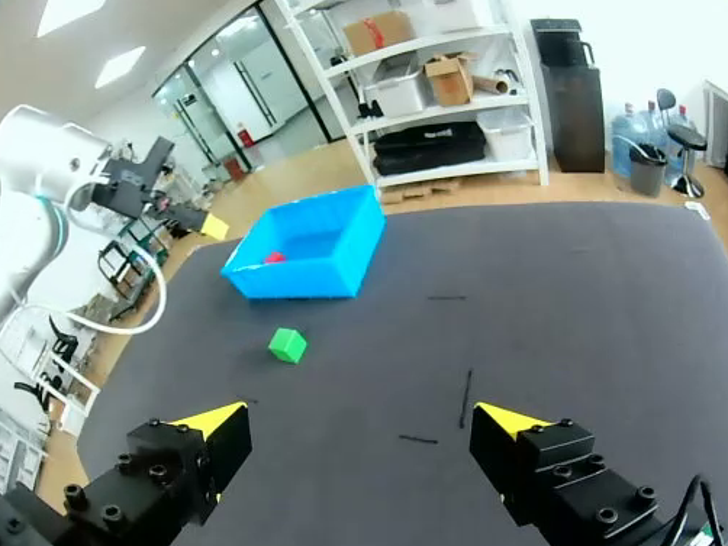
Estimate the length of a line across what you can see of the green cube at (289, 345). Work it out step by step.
Real span ≈ 4.6 cm
Edge pixels: (271, 337), (304, 353)
Span in the image = √((304 - 271)² + (353 - 337)²) = 37 px
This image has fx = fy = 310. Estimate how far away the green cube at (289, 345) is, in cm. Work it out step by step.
Distance from the camera = focal length · real span / span in the image = 310 · 4.6 / 37 = 38.5 cm
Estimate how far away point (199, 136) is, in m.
3.562
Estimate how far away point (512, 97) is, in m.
1.199
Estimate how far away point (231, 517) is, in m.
0.256
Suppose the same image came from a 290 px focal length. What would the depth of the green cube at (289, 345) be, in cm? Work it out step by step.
Distance from the camera = focal length · real span / span in the image = 290 · 4.6 / 37 = 36.1 cm
